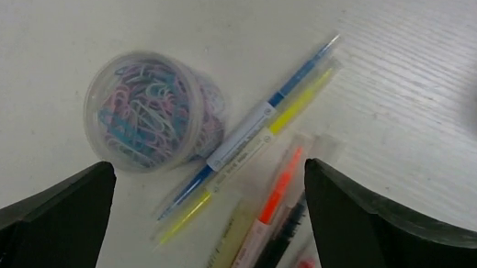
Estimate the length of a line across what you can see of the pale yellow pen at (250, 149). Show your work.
Physical size ~ 14.7 cm
Edge pixels: (156, 242), (339, 64)
Size in pixels = sqrt((339 - 156)**2 + (242 - 64)**2) = 255 px
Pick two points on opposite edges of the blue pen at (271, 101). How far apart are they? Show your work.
Physical size ~ 13.9 cm
Edge pixels: (165, 218), (330, 39)
Size in pixels = sqrt((330 - 165)**2 + (218 - 39)**2) = 243 px
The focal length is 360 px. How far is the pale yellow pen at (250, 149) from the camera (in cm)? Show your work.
Depth = focal length * physical size / size in pixels = 360 * 14.7 / 255 = 20.8 cm
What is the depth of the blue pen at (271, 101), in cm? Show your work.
Depth = focal length * physical size / size in pixels = 360 * 13.9 / 243 = 20.6 cm
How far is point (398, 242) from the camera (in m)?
0.070
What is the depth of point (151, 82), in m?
0.173
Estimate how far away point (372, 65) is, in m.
0.194
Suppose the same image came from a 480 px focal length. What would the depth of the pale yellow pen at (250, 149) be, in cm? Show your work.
Depth = focal length * physical size / size in pixels = 480 * 14.7 / 255 = 27.7 cm
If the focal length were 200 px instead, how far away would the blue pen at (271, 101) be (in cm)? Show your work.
Depth = focal length * physical size / size in pixels = 200 * 13.9 / 243 = 11.4 cm
